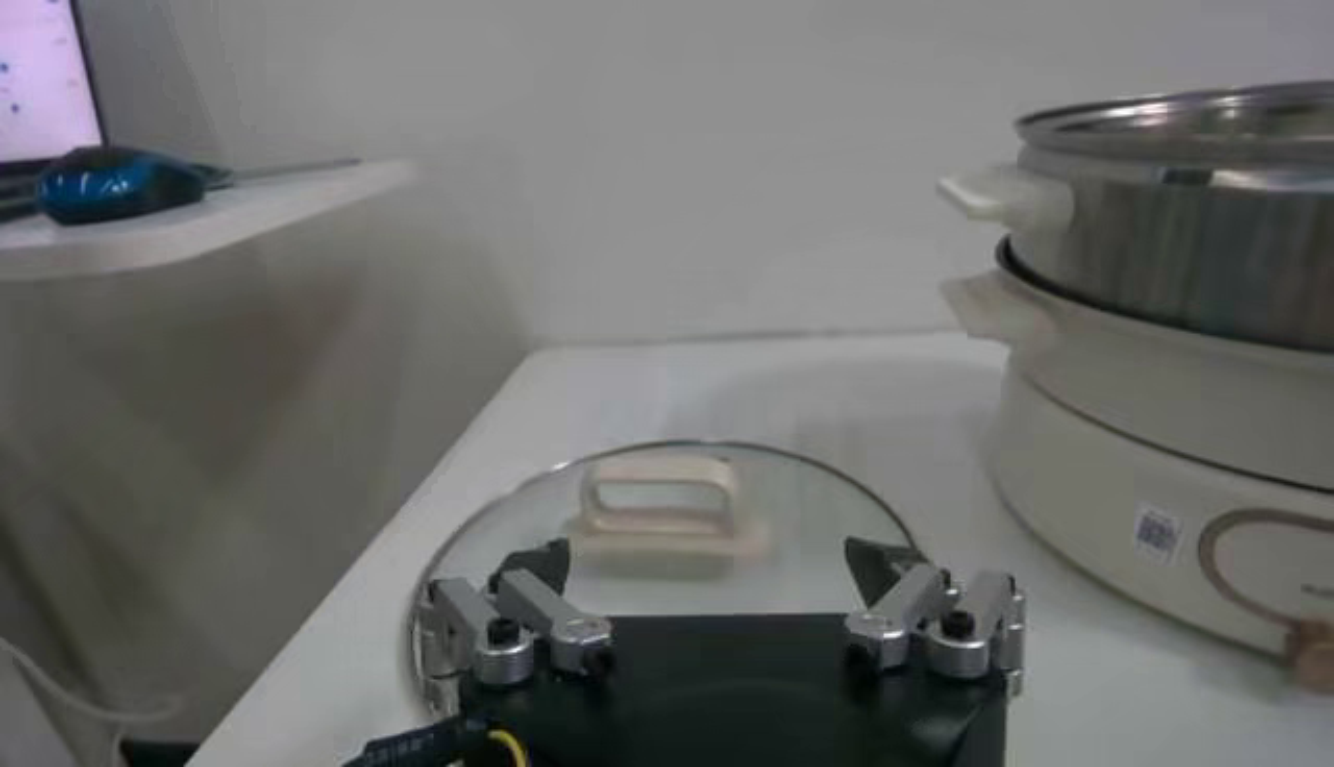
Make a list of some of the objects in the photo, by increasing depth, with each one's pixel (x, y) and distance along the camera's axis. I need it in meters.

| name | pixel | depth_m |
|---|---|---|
| stainless steel steamer pot | [1212, 213] | 0.250 |
| white electric cooker | [1187, 474] | 0.286 |
| blue computer mouse | [99, 184] | 0.367 |
| glass pot lid | [659, 528] | 0.369 |
| glass pot lid | [1278, 124] | 0.408 |

